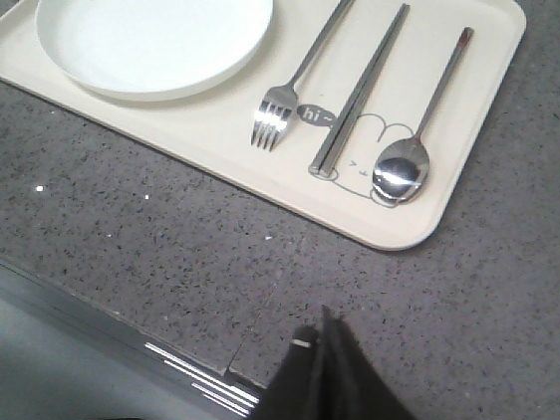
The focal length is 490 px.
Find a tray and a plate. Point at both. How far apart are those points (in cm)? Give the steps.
Tray: at (204, 128), depth ≈ 35.8 cm
Plate: at (140, 50), depth ≈ 39.0 cm
Gap in the image plane ≈ 8.9 cm
Depth gap = 39.0 − 35.8 = 3.2 cm
Distance = √(gap in the image plane² + depth gap²) = √(8.9² + 3.2²) = 9.5 cm
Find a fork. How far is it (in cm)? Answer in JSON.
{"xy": [280, 100], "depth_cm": 35.7}
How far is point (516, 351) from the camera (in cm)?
28.8
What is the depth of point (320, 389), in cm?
8.7
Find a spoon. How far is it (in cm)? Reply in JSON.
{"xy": [402, 168], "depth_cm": 33.4}
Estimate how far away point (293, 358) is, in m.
0.095
